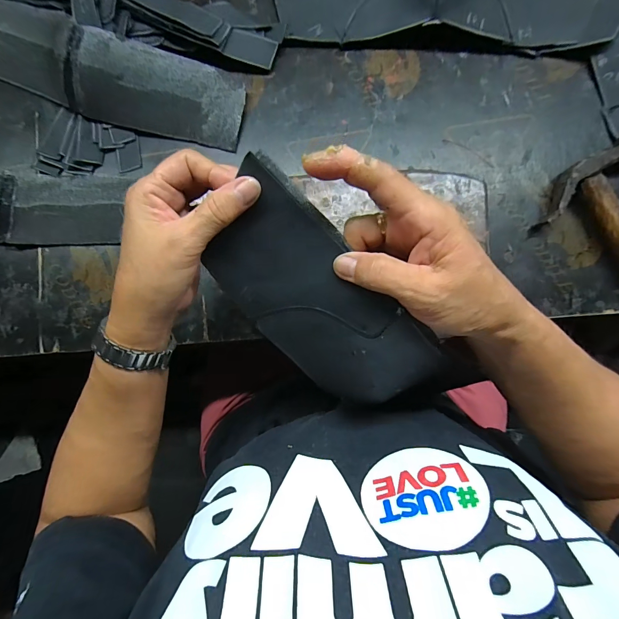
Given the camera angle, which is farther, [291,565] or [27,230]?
[27,230]

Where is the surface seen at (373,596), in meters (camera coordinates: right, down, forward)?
(0.030, 0.141, 0.160)

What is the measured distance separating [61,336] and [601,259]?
0.569m

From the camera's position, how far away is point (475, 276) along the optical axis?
0.653 ft

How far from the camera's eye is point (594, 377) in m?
0.242

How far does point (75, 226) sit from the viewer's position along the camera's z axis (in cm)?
34.2

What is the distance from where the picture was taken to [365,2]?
0.372 meters

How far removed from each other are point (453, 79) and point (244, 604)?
1.593ft

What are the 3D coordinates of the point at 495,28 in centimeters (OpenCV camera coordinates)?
(18.5, -28.4, 37.7)

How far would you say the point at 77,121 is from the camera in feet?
1.120

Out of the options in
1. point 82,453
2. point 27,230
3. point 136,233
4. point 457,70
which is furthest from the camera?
point 457,70

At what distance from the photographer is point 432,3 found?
35.6 centimetres

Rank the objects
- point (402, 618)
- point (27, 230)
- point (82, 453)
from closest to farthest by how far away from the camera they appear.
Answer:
point (402, 618) < point (82, 453) < point (27, 230)

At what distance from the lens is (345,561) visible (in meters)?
0.174

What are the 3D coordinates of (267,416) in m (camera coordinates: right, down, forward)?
(-0.047, 0.116, 0.350)

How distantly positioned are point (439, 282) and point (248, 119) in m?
0.290

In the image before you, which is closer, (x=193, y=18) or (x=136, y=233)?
(x=136, y=233)

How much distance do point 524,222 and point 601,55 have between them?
0.183 meters

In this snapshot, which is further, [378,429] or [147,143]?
[147,143]

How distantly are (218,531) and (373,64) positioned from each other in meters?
0.457

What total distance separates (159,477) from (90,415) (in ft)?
1.047

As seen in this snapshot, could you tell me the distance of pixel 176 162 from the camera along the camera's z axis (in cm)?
21.4

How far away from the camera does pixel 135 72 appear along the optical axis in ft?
1.084
